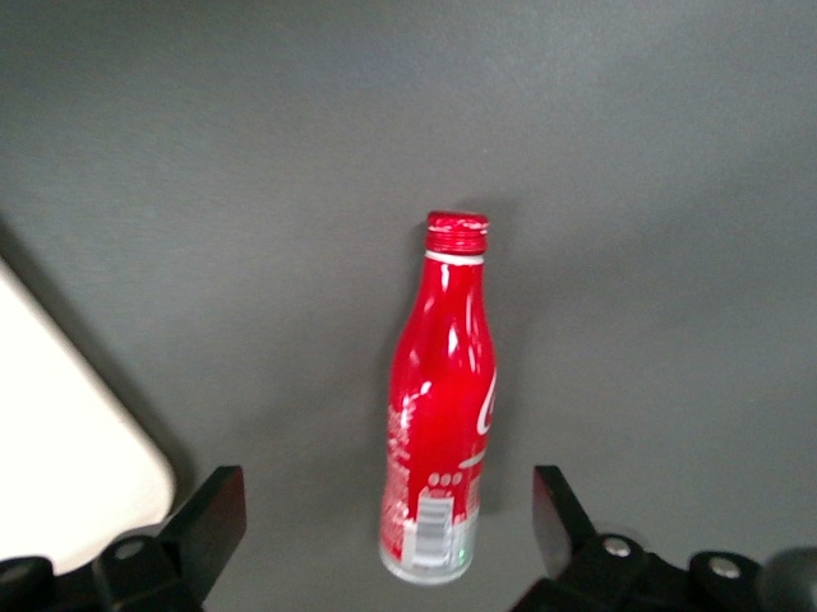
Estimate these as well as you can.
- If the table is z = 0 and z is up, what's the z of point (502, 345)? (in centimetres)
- 0.0 cm
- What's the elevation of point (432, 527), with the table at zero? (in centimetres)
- 4.9 cm
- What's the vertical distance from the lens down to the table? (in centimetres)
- 24.9 cm
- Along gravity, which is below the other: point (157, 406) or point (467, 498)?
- point (157, 406)
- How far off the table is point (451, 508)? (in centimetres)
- 4.8 cm
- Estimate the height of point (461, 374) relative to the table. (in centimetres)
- 4.5 cm
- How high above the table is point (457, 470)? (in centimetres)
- 4.8 cm
